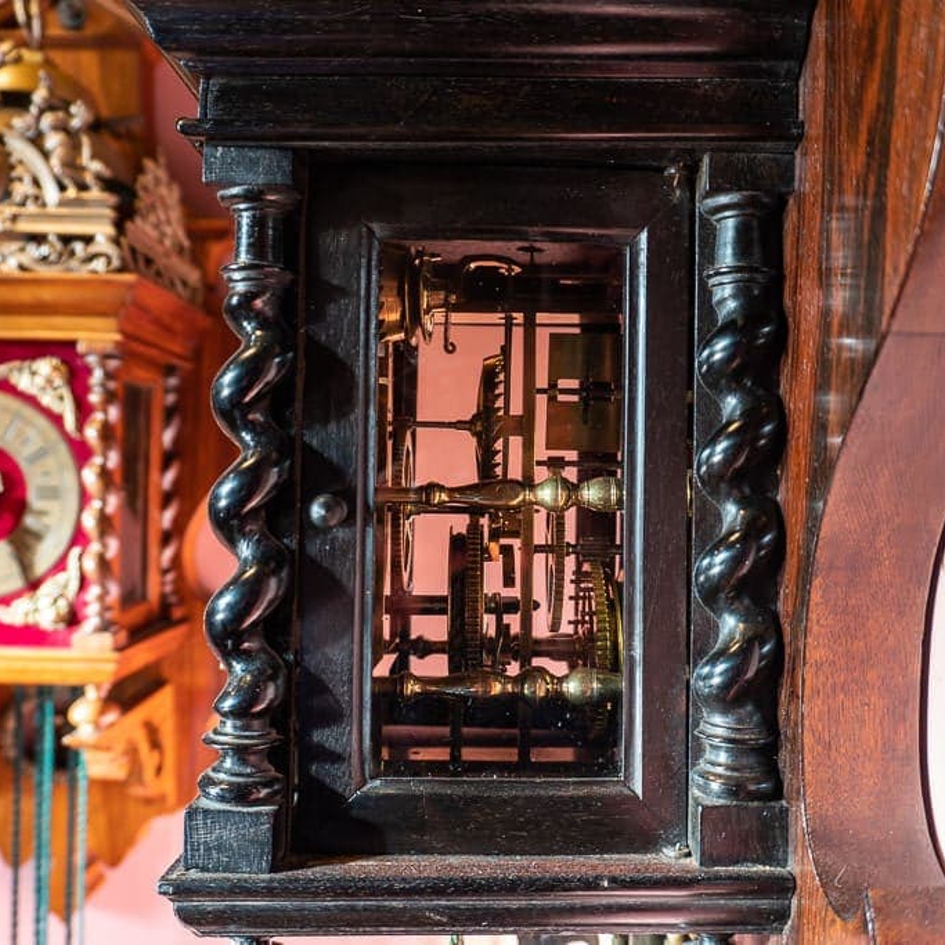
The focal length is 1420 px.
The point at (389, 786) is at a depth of 44.6 centimetres.
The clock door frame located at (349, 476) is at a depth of 44.8 centimetres.
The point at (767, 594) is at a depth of 44.3 centimetres.
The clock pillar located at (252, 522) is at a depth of 43.9 centimetres.
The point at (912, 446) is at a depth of 41.3 centimetres.
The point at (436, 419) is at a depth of 45.5 centimetres.
